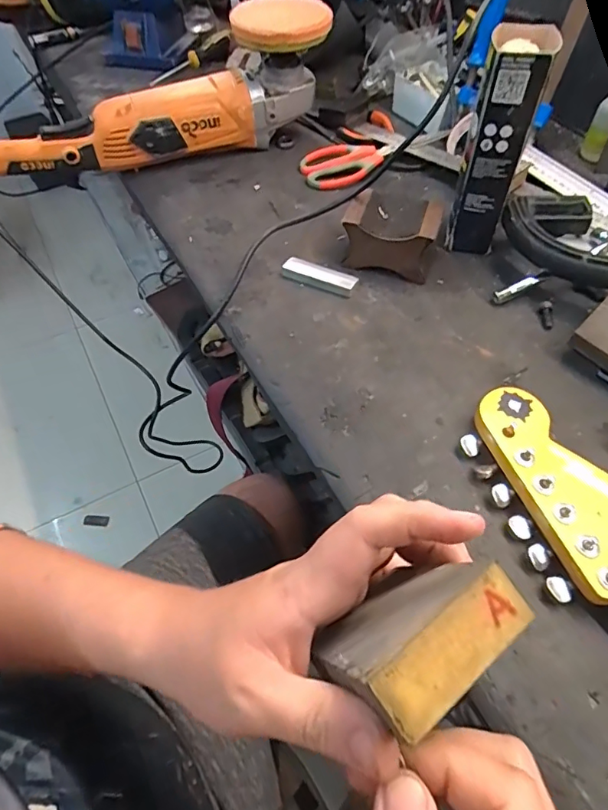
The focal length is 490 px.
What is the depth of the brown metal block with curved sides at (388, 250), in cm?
51.6
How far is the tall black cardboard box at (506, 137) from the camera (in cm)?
48.7
